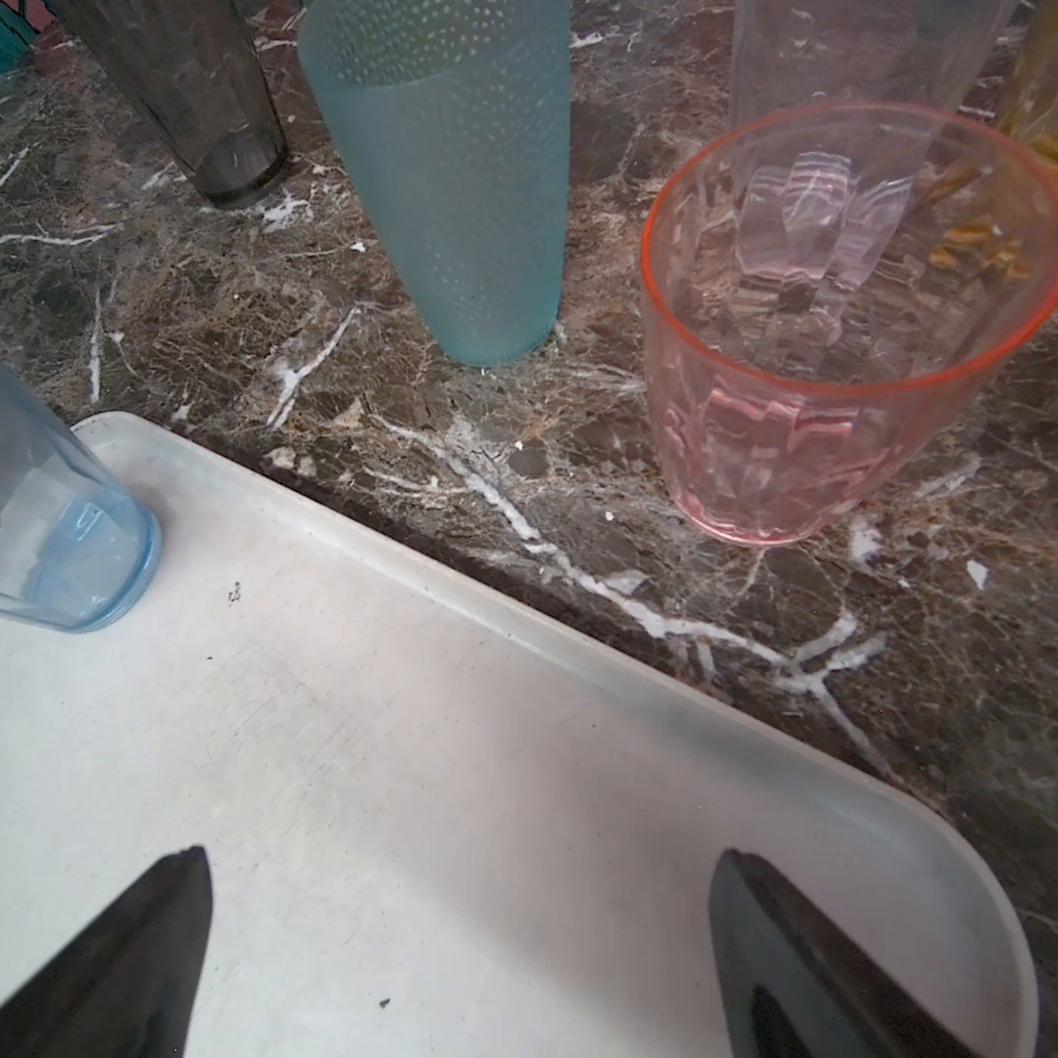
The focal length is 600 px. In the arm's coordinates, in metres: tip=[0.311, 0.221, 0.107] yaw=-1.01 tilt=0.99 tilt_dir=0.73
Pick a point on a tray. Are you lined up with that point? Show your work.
Tray: at (465, 802)
Where the gripper would land, going straight down: (524, 891)
Gap right in the picture ≈ -0.017 m
Gap up in the picture ≈ 0.022 m
Picture right, in the arm's axes = (cos(yaw), sin(yaw)) = (cos(-1.01), sin(-1.01)) = (0.532, -0.847)
Picture up, in the arm's axes = (-sin(yaw), cos(yaw)) = (0.847, 0.532)
Move = gap right * picture right + gap up * picture up = -0.017 * (0.532, -0.847) + 0.022 * (0.847, 0.532) = (0.010, 0.026) m
Target = tip + move = (0.311, 0.221) + (0.010, 0.026) = (0.321, 0.247) m
Distance to move = sqrt(0.010^2 + 0.026^2) = 0.028 m
Lined up (within 0.02 m)? 0.028 >= 0.02, so no
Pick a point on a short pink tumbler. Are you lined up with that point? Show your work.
Short pink tumbler: at (859, 258)
Where the gripper would land, going straight down: (524, 891)
Gap right in the picture ≈ 0.112 m
Gap up in the picture ≈ 0.144 m
Picture right, in the arm's axes = (cos(yaw), sin(yaw)) = (cos(-1.01), sin(-1.01)) = (0.532, -0.847)
Picture up, in the arm's axes = (-sin(yaw), cos(yaw)) = (0.847, 0.532)
Move = gap right * picture right + gap up * picture up = 0.112 * (0.532, -0.847) + 0.144 * (0.847, 0.532) = (0.182, -0.018) m
Target = tip + move = (0.311, 0.221) + (0.182, -0.018) = (0.493, 0.203) m
Distance to move = sqrt(0.182^2 + (-0.018)^2) = 0.183 m
Lined up (within 0.02 m)? 0.183 >= 0.02, so no
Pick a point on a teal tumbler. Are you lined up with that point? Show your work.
Teal tumbler: at (435, 78)
Where the gripper would land, going straight down: (524, 891)
Gap right in the picture ≈ 0.004 m
Gap up in the picture ≈ 0.169 m
Picture right, in the arm's axes = (cos(yaw), sin(yaw)) = (cos(-1.01), sin(-1.01)) = (0.532, -0.847)
Picture up, in the arm's axes = (-sin(yaw), cos(yaw)) = (0.847, 0.532)
Move = gap right * picture right + gap up * picture up = 0.004 * (0.532, -0.847) + 0.169 * (0.847, 0.532) = (0.145, 0.087) m
Target = tip + move = (0.311, 0.221) + (0.145, 0.087) = (0.456, 0.308) m
Distance to move = sqrt(0.145^2 + 0.087^2) = 0.169 m
Lined up (within 0.02 m)? 0.169 >= 0.02, so no
